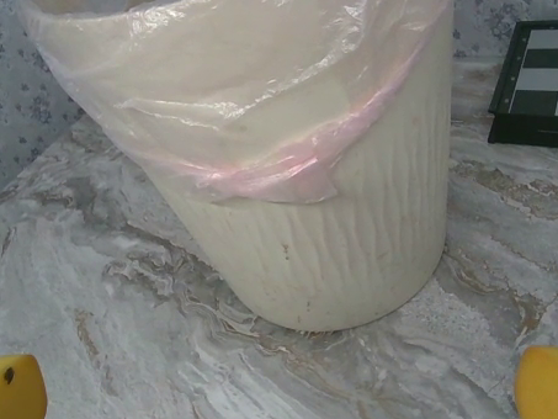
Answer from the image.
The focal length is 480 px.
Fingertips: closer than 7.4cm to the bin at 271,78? No.
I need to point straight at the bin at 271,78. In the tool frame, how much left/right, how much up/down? 0.2cm to the left, 2.8cm up.
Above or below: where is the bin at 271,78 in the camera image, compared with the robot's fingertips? Above.
